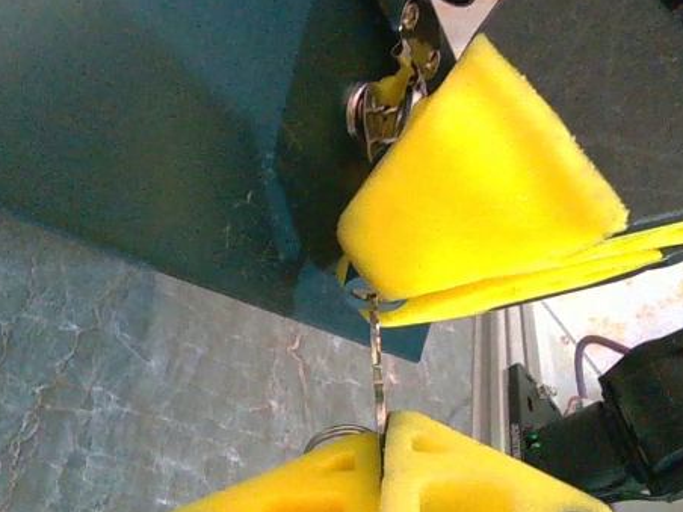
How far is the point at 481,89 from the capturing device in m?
0.087

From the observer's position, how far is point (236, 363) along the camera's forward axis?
25.5cm

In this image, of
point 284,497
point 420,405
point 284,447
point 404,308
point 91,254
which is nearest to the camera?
point 284,497

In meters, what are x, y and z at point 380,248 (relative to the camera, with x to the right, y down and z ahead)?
(0.006, -0.001, 0.097)

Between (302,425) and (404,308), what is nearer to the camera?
(404,308)

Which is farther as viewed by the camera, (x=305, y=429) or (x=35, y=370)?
(x=305, y=429)

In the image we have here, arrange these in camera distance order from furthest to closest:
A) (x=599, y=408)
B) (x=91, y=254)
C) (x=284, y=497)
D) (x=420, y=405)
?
(x=599, y=408) → (x=420, y=405) → (x=91, y=254) → (x=284, y=497)

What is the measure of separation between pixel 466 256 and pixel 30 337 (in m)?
0.155

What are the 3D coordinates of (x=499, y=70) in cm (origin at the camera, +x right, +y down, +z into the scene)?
(2.4, -2.8, 8.8)

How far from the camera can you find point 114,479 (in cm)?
18.7

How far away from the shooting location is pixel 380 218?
9.6 centimetres

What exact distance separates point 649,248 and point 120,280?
19.0 cm

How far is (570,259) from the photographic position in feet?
0.283

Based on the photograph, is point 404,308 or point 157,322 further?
point 157,322

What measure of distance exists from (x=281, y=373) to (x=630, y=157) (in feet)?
0.697

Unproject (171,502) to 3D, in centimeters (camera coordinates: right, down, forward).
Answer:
(-5.5, 7.9, 19.8)

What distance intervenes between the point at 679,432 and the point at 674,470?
0.024 m

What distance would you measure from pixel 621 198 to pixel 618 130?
0.036ft

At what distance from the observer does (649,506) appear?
59.5 centimetres

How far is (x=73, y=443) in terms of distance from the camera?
183 mm

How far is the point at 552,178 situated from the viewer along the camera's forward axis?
83mm

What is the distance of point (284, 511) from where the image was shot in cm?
7.4

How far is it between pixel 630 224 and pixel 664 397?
1.065 feet
